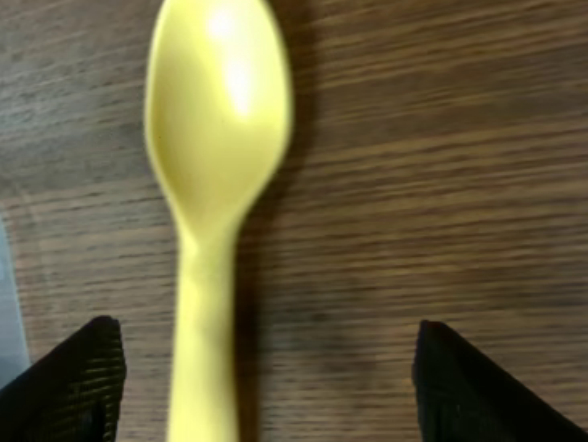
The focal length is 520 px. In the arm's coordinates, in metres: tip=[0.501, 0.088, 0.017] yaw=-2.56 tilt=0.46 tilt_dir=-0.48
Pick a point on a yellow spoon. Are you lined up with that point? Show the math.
Yellow spoon: at (217, 103)
Where the gripper would land: (294, 300)
Offset right in the picture: about -0.014 m
Offset up in the picture: about 0.045 m
Picture right, in the arm's axes = (cos(yaw), sin(yaw)) = (cos(-2.56), sin(-2.56)) = (-0.836, -0.549)
Picture up, in the arm's axes = (-sin(yaw), cos(yaw)) = (0.549, -0.836)
Move = offset right * picture right + offset up * picture up = -0.014 * (-0.836, -0.549) + 0.045 * (0.549, -0.836) = (0.036, -0.030) m
Goal = tip + move = (0.501, 0.088) + (0.036, -0.030) = (0.537, 0.058) m
Length of the move = sqrt(0.036^2 + (-0.030)^2) = 0.047 m
Lined up (within 0.02 m)? 0.047 >= 0.02, so no
